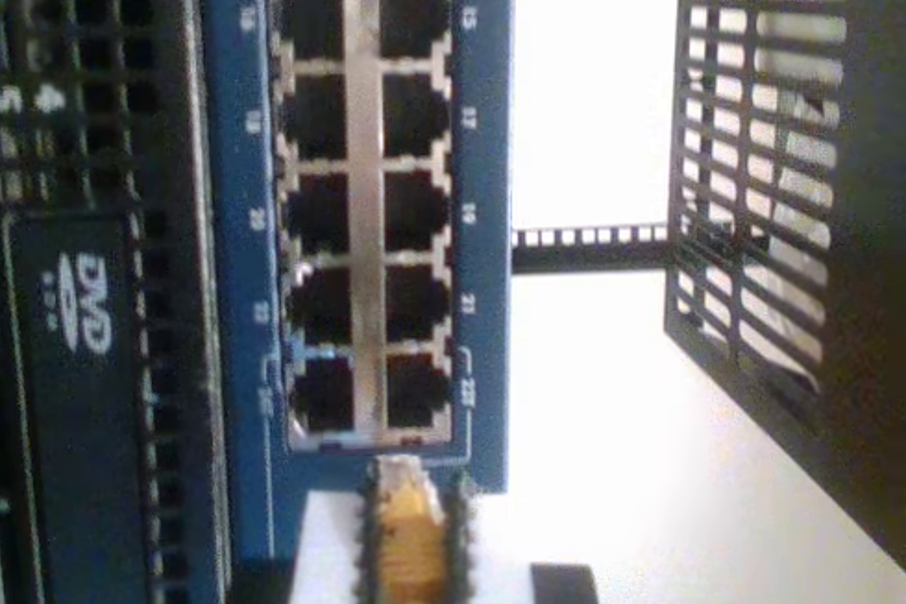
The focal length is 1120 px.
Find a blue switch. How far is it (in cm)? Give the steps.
Position in the image: (489, 115)
Edges: (219, 197), (507, 197)
Span in the image = 507 - 219 = 288 px
Real span ≈ 4.2 cm
Depth = focal length × real span / span in the image = 1120 × 4.2 / 288 = 16.3 cm
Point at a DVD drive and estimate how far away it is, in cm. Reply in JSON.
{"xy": [80, 316], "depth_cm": 15.4}
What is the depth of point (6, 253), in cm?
15.1
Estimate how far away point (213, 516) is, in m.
0.164
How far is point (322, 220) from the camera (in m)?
0.166
